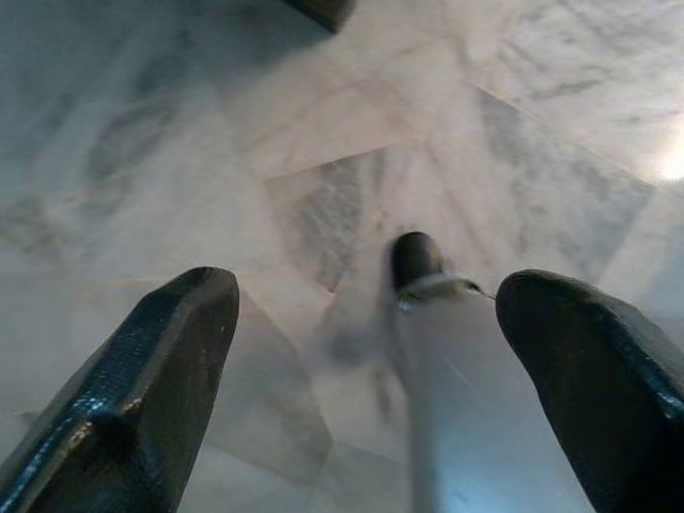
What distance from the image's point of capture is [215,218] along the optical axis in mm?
630

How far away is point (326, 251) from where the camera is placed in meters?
0.627

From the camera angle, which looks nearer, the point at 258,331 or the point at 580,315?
the point at 580,315

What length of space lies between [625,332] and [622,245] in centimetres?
64.1

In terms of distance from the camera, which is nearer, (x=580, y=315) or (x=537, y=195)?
(x=580, y=315)

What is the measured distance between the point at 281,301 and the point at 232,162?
0.214 metres

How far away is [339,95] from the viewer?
0.614m

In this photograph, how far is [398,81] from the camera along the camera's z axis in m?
0.610

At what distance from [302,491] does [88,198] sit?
54.7cm

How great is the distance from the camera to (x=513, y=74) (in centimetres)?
60.2

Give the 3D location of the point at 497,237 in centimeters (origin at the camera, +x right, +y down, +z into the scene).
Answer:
(21.4, -2.5, 61.5)

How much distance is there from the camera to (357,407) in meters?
0.635

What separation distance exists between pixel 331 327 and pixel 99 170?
423mm

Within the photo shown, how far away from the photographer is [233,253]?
0.631 meters

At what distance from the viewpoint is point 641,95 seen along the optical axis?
59.4 centimetres

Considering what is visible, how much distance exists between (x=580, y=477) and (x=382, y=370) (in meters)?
0.559

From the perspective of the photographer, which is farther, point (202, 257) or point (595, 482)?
point (202, 257)

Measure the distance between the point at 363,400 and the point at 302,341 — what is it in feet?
0.408

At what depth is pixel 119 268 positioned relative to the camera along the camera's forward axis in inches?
25.22

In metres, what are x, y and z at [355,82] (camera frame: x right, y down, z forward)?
(0.012, -0.245, 0.612)

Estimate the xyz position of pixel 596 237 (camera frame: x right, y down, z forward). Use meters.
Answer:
(0.353, -0.025, 0.608)
